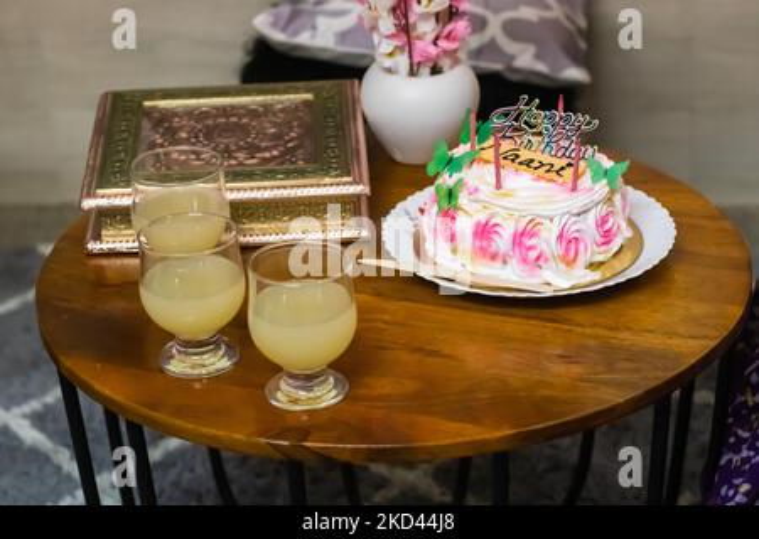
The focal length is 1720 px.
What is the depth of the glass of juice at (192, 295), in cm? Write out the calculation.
Edges: (192, 212), (192, 378)
Actual span: about 12.2 cm
Span in pixels = 378 - 212 = 166 px
Distance = focal length * actual span / span in pixels = 1720 * 12.2 / 166 = 126.4 cm
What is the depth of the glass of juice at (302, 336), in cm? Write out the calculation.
Edges: (302, 242), (302, 410)
Actual span: about 12.0 cm
Span in pixels = 410 - 242 = 168 px
Distance = focal length * actual span / span in pixels = 1720 * 12.0 / 168 = 122.9 cm
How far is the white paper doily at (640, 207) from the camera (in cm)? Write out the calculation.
Edges: (380, 239), (677, 235)
Actual span: about 24.6 cm
Span in pixels = sqrt((677 - 380)^2 + (239 - 235)^2) = 297 px
Distance = focal length * actual span / span in pixels = 1720 * 24.6 / 297 = 142.5 cm
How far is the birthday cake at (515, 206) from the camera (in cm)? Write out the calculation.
Edges: (416, 233), (638, 233)
Actual span: about 17.5 cm
Span in pixels = 638 - 416 = 222 px
Distance = focal length * actual span / span in pixels = 1720 * 17.5 / 222 = 135.6 cm
